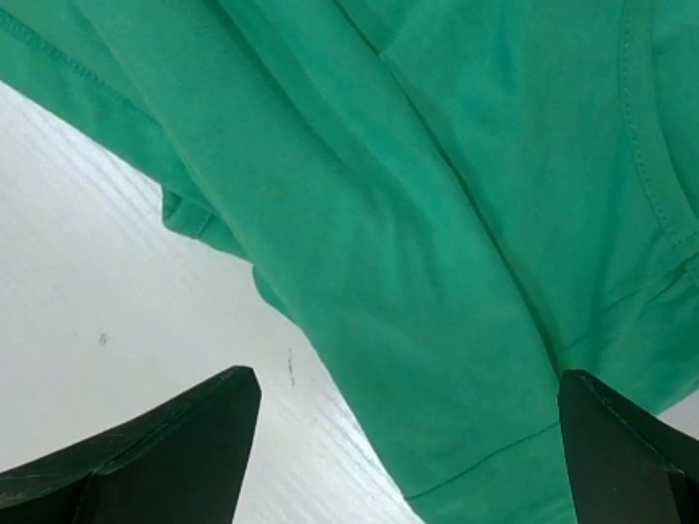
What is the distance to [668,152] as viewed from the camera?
0.181 m

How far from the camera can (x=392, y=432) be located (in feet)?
0.681

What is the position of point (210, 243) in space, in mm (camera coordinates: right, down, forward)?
(-46, -6, 222)

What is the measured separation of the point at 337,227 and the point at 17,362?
155 mm

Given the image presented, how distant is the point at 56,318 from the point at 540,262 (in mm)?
180

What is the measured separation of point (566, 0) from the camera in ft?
0.582

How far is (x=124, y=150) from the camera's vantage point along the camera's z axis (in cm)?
21.8

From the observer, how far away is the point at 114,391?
0.847 ft

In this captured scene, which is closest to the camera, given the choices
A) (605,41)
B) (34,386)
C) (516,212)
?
(605,41)

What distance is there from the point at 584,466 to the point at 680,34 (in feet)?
0.421

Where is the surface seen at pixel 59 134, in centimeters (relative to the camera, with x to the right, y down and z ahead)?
(-9.8, -4.3, 23.4)

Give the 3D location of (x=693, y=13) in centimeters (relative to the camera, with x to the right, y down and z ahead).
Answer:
(9.7, -7.1, 17.3)

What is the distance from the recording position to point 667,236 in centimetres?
18.3

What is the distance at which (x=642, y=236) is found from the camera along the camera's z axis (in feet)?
0.611

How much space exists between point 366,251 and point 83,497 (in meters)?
0.117

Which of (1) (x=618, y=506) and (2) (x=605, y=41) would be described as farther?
(2) (x=605, y=41)

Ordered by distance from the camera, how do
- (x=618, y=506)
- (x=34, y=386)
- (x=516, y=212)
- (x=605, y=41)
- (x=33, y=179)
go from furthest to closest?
(x=34, y=386) → (x=33, y=179) → (x=516, y=212) → (x=605, y=41) → (x=618, y=506)

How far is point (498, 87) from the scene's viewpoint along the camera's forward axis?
0.625 ft

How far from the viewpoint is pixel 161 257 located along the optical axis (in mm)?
240

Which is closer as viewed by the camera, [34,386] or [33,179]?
[33,179]

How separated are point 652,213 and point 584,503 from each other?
100mm

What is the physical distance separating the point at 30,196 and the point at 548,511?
0.212m

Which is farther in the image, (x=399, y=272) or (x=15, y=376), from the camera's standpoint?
(x=15, y=376)
